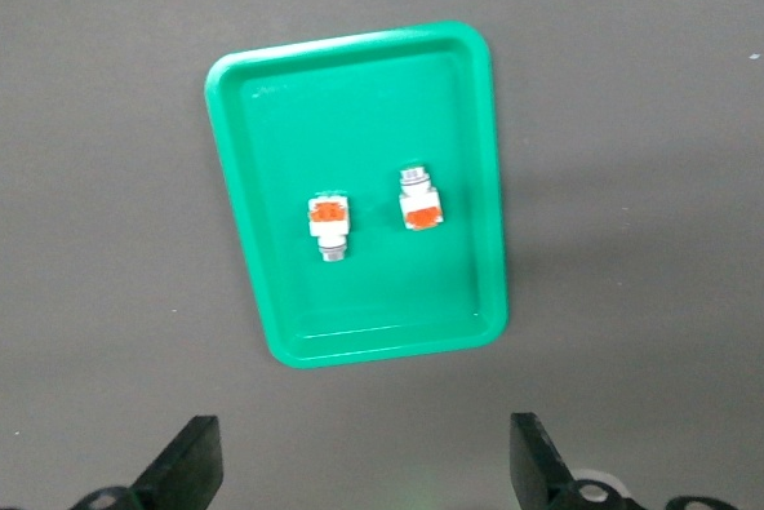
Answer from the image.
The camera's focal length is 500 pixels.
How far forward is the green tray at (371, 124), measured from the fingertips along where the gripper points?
Roughly 0.348 metres.
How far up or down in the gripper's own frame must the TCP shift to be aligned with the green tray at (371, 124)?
0.165 metres up.
